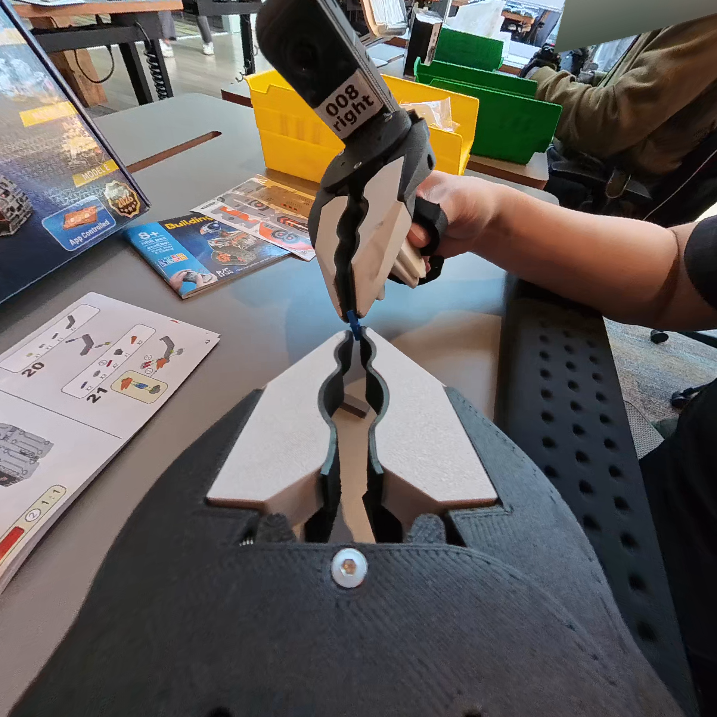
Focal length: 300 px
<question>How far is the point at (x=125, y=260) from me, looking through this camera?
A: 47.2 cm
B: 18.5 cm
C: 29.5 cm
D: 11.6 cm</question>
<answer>C</answer>
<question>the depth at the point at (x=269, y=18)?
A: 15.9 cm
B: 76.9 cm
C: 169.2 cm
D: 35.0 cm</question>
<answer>A</answer>
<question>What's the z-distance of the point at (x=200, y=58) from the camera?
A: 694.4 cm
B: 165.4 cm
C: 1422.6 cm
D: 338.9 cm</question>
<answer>D</answer>
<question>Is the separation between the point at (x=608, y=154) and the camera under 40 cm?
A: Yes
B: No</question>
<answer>B</answer>
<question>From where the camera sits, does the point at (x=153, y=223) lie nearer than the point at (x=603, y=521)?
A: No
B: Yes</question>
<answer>A</answer>
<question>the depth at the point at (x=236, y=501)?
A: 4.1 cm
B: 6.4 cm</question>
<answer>B</answer>
